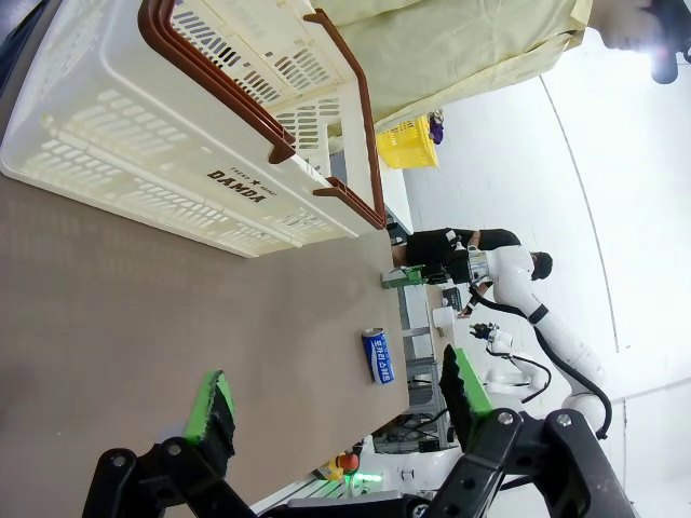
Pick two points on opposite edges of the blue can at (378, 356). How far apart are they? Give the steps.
Actual size ≈ 13.7 cm
Edges: (372, 329), (384, 383)
Apparent size = sqrt((384 - 372)^2 + (383 - 329)^2) = 55 px
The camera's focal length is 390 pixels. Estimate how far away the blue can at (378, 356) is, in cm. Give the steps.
Depth = focal length * actual size / apparent size = 390 * 13.7 / 55 = 97.1 cm
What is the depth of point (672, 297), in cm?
338.5
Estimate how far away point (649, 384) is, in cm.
336.7
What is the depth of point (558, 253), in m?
4.069
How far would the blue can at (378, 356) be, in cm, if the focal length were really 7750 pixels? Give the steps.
Depth = focal length * actual size / apparent size = 7750 * 13.7 / 55 = 1930.5 cm
